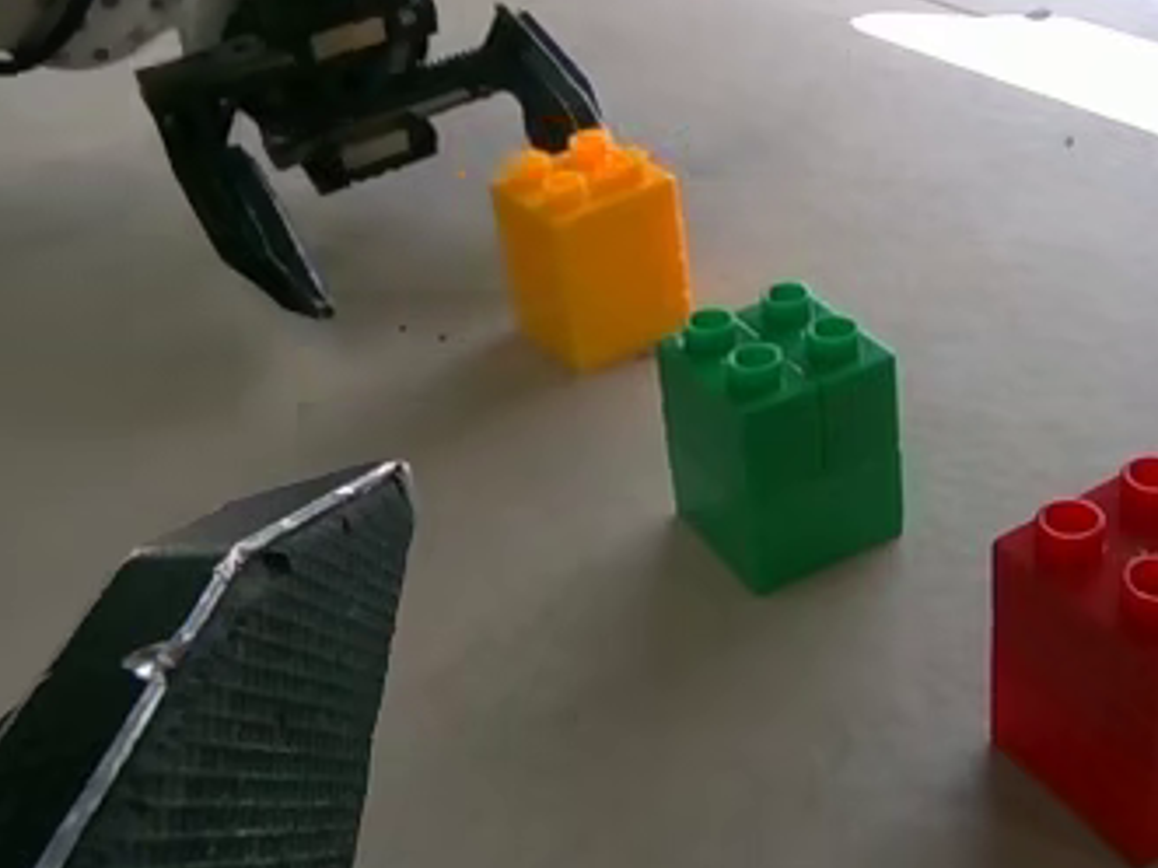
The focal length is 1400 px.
<question>To reach where the yellow cube near x=596, y=250 sits, must the red cube near x=1156, y=645 move closer to the camera or farther from the camera?
[a] closer [b] farther</question>
<answer>b</answer>
<question>The green cube near x=781, y=435 is where the red cube near x=1156, y=645 has to end up. Which way does it move, left or right?
[a] right [b] left</question>
<answer>b</answer>
<question>Which way along the image's horizontal axis does the yellow cube near x=596, y=250 need to go to meet the red cube near x=1156, y=645? Pick left or right.
[a] left [b] right</question>
<answer>b</answer>
<question>In terms of width, is the green cube near x=781, y=435 larger than 8 cm?
[a] No [b] Yes</question>
<answer>a</answer>
